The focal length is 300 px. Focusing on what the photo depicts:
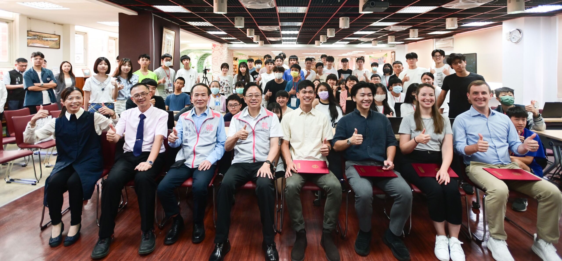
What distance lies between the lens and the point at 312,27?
1048 cm

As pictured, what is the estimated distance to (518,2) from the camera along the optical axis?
19.7 ft

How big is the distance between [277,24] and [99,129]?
806cm

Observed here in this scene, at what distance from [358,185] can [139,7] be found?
22.8 ft

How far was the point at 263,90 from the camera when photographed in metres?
4.83

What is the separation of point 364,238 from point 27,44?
401 inches

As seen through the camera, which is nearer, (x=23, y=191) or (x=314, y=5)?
(x=23, y=191)

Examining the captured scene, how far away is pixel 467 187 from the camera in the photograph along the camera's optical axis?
152 inches

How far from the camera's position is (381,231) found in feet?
9.39

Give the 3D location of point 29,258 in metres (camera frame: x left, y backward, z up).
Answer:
(2.01, -2.36, -1.02)

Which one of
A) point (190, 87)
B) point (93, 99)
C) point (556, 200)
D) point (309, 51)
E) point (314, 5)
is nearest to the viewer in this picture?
point (556, 200)

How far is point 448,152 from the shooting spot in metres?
2.65

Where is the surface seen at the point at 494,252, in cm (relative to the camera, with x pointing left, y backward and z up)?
(-172, -239, -98)

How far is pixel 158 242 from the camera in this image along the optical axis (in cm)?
266

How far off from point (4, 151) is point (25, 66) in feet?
10.7

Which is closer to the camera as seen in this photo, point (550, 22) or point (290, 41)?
point (550, 22)

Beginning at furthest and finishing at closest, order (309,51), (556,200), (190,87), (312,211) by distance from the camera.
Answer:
(309,51), (190,87), (312,211), (556,200)

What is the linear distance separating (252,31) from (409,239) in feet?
29.8

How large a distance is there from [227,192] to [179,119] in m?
0.98

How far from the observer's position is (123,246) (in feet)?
8.41

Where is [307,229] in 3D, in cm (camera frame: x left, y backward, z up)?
(-26, -291, -97)

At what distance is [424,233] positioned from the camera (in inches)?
111

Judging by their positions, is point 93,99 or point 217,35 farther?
point 217,35
